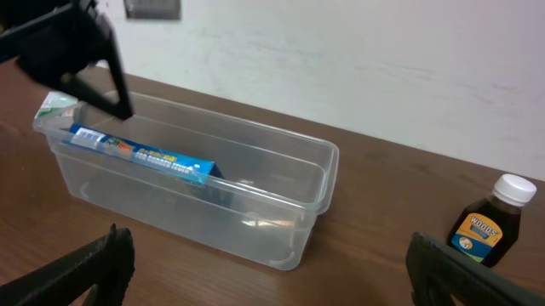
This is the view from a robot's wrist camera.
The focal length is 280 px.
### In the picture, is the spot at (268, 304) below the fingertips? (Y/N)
Y.

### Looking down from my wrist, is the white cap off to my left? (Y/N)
N.

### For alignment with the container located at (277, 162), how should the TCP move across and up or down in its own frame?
0.3in to the right, 3.4in down.

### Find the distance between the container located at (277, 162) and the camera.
~13.8in.

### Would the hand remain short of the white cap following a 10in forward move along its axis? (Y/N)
N.

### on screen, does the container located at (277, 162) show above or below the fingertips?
Above.

